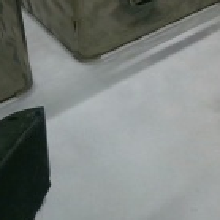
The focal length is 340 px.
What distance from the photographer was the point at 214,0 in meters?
0.27

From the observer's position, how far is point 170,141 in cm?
18.5

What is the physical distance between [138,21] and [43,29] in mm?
69

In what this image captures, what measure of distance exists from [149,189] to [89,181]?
2.9cm

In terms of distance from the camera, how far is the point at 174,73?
0.725 ft

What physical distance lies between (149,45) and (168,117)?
0.220ft

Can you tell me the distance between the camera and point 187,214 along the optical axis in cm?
15.7

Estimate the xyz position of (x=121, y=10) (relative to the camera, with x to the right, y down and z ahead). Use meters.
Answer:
(0.007, -0.061, 0.210)

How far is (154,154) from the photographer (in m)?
0.18

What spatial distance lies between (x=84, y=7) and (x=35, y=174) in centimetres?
12.8

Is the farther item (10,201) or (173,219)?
(173,219)

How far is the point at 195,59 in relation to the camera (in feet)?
0.76

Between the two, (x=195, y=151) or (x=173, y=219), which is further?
(x=195, y=151)

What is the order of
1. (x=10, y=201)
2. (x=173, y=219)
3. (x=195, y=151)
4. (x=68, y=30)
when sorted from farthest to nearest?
(x=68, y=30) > (x=195, y=151) > (x=173, y=219) > (x=10, y=201)

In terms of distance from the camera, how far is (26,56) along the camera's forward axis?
0.19m

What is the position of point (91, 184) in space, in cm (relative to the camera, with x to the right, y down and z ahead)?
(-0.9, 3.6, 16.7)

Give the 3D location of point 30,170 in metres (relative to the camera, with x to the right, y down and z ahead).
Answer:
(-0.019, 0.015, 0.087)

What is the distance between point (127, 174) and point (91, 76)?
0.07 metres

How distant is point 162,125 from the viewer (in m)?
0.19

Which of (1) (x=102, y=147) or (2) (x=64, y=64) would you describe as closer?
(1) (x=102, y=147)

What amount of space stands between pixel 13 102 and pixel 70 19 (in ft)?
0.19

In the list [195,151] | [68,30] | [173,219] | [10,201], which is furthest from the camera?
[68,30]

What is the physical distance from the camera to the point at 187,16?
0.26 meters
